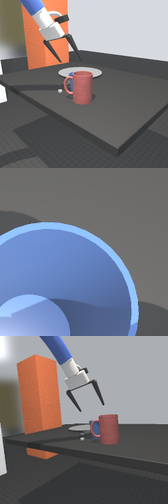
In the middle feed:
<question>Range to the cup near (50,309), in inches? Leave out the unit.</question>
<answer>11.3</answer>
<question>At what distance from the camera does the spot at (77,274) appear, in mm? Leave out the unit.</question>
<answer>250</answer>
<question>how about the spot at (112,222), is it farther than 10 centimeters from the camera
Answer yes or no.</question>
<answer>Yes</answer>
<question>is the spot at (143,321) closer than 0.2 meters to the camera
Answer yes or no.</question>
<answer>No</answer>
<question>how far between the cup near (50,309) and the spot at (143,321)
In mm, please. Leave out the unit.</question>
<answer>55</answer>
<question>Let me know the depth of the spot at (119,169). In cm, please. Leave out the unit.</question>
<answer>32.8</answer>
